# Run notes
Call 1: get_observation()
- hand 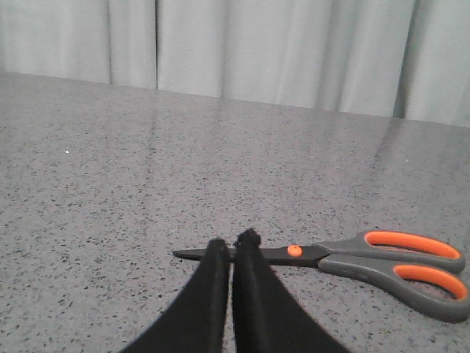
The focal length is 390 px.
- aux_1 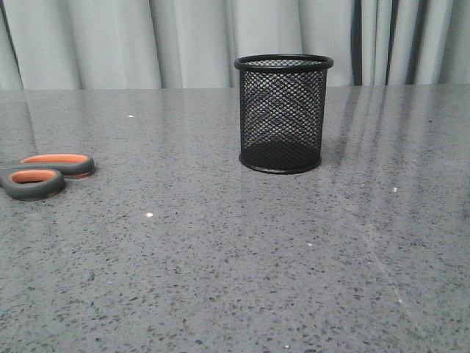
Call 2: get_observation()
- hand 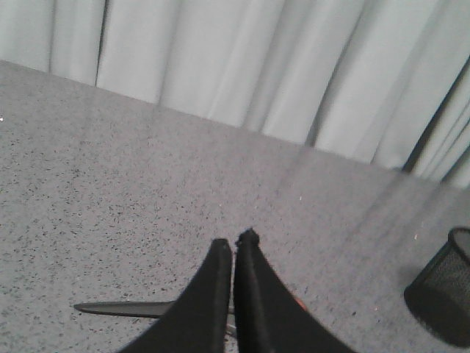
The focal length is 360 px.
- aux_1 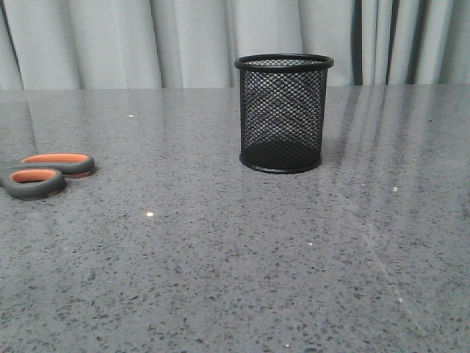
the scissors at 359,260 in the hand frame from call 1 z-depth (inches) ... 10.4
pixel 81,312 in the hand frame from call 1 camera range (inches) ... 8.2
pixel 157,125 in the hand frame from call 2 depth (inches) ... 22.3
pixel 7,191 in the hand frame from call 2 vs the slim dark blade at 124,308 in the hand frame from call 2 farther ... pixel 7,191 in the hand frame from call 2
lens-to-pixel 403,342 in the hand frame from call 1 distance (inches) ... 8.6
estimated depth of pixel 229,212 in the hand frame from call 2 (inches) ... 17.5
